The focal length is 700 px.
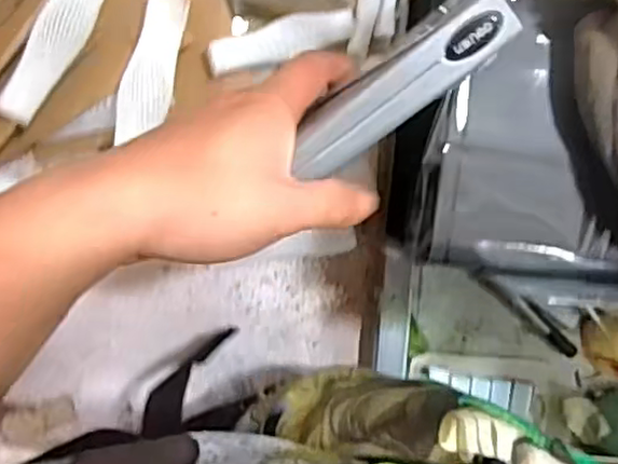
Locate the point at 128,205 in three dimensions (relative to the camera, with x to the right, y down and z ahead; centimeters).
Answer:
(-6.1, -1.0, 24.3)

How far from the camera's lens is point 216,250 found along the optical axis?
0.855 ft

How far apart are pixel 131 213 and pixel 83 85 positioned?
0.626 feet

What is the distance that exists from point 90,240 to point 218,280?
0.202m

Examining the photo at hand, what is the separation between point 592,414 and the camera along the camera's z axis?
459 millimetres

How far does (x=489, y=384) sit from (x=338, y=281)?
0.382ft

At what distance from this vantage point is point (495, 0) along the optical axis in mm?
253

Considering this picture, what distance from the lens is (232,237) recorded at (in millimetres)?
260

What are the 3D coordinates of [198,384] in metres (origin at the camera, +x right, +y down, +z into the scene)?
(-0.066, 0.089, 0.446)

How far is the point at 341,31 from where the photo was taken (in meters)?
0.404

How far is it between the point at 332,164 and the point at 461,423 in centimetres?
12.5

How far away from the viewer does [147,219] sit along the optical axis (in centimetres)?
24.5

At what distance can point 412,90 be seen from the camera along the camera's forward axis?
0.876 ft

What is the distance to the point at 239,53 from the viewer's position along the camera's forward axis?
0.386m

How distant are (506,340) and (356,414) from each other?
0.163 m

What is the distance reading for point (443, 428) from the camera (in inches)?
12.04

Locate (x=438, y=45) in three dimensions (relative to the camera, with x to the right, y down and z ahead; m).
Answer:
(0.050, -0.072, 0.260)

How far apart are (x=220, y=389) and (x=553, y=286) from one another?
0.743 feet
